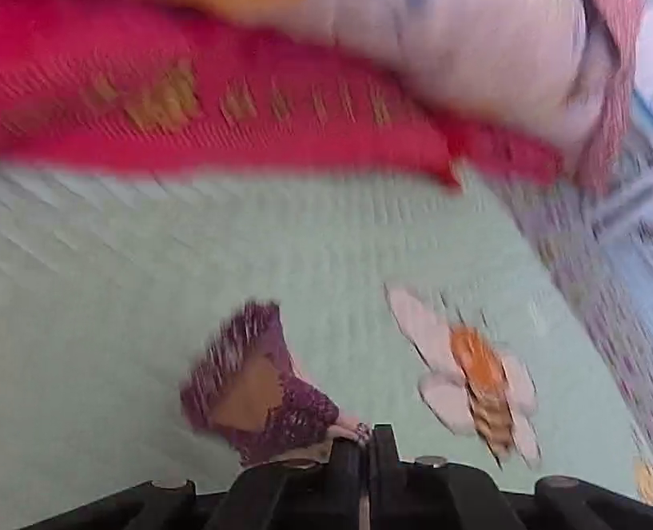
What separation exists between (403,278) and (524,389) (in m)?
0.167

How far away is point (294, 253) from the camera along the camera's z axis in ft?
1.188

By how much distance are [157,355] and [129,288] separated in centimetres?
3.3

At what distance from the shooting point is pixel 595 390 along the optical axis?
0.671 meters

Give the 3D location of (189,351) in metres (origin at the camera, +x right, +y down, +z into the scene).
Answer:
(-0.061, 0.038, 0.260)

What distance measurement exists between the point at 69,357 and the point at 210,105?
0.175 metres

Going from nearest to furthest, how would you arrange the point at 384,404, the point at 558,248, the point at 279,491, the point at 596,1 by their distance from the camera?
the point at 279,491, the point at 384,404, the point at 596,1, the point at 558,248

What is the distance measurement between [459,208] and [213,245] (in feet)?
1.280

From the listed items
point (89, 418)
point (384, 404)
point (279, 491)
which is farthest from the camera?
point (384, 404)

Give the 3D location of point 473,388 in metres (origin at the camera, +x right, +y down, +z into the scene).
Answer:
(0.110, 0.092, 0.432)

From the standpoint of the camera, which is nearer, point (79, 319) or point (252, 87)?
point (79, 319)

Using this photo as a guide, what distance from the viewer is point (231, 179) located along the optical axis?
35.7 centimetres

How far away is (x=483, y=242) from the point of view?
0.638m

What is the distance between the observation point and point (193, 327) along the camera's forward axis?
0.269 meters

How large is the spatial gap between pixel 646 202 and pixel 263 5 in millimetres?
2089

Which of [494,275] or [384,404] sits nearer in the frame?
[384,404]

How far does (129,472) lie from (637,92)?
7.431ft

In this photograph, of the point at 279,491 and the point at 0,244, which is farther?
the point at 0,244

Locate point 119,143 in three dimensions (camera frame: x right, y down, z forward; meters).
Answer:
(-0.105, -0.062, 0.285)

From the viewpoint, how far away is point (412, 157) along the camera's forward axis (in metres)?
0.565

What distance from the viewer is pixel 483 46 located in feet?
1.659

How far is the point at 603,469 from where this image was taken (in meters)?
0.553

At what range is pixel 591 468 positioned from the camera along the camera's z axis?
52.9 cm
